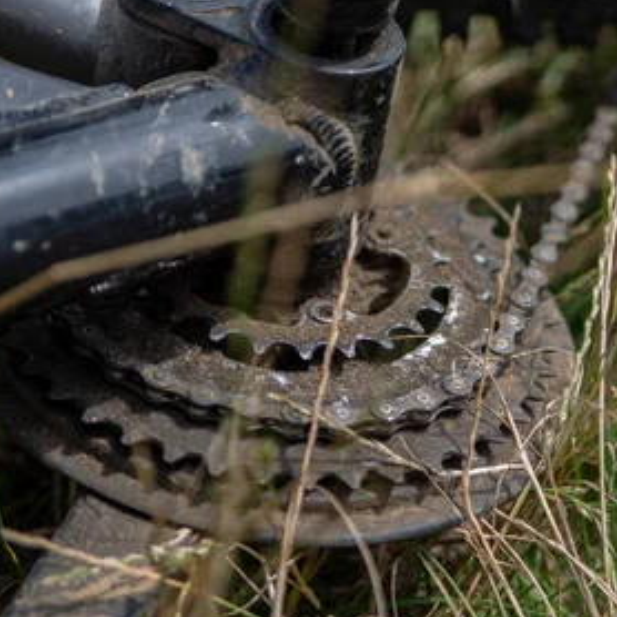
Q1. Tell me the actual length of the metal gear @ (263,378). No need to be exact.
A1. 0.18m.

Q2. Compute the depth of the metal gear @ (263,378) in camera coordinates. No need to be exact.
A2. 0.74m.

